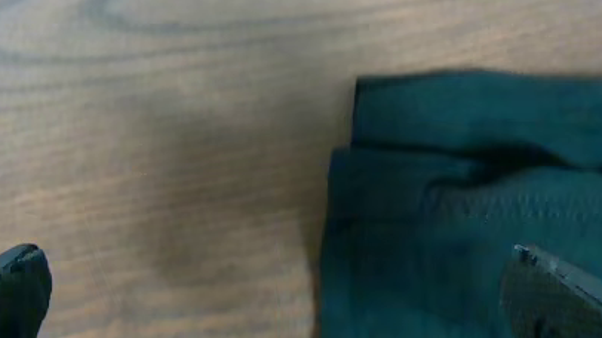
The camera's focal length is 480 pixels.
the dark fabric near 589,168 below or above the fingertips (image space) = above
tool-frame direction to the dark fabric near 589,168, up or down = down
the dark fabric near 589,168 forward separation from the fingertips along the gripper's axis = 12.7 cm
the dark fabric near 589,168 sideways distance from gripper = right 15.3 cm
